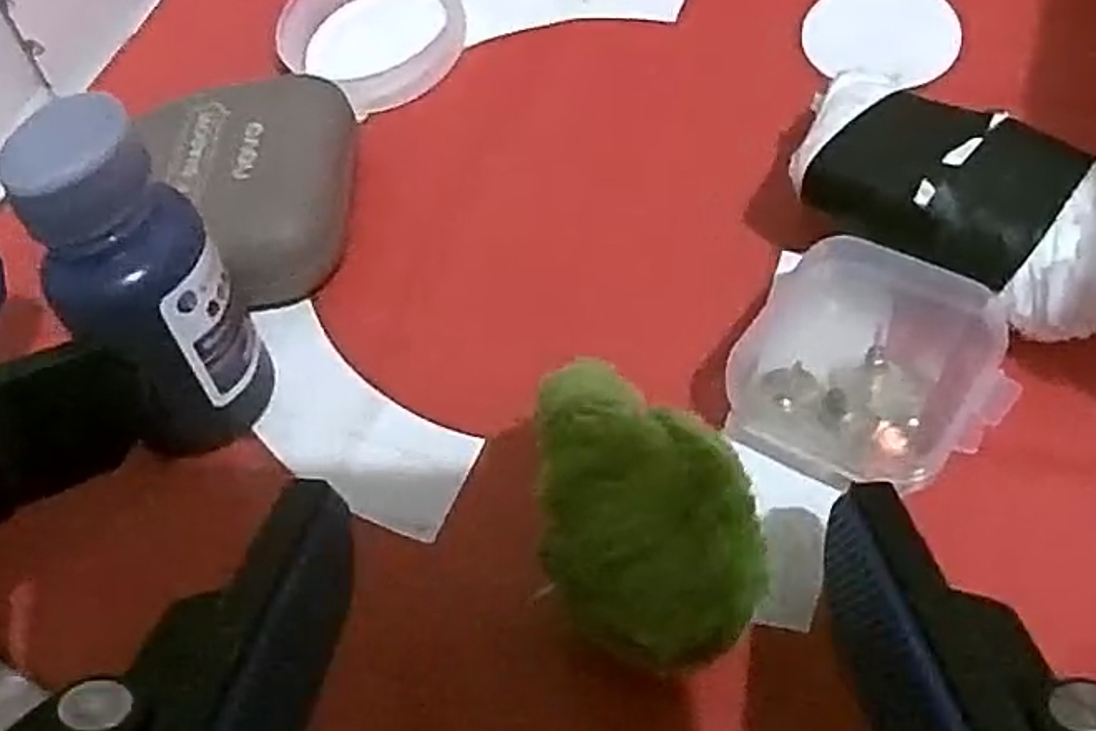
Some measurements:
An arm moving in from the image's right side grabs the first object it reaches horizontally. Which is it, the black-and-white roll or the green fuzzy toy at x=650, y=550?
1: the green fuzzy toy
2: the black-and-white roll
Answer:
2: the black-and-white roll
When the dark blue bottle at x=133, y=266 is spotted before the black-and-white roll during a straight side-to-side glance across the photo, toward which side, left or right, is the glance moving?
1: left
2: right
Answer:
2: right
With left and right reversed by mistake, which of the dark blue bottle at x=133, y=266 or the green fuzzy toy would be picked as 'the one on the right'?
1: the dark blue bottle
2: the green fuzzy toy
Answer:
1: the dark blue bottle
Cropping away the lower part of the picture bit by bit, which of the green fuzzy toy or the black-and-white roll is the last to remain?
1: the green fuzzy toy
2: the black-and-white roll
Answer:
2: the black-and-white roll
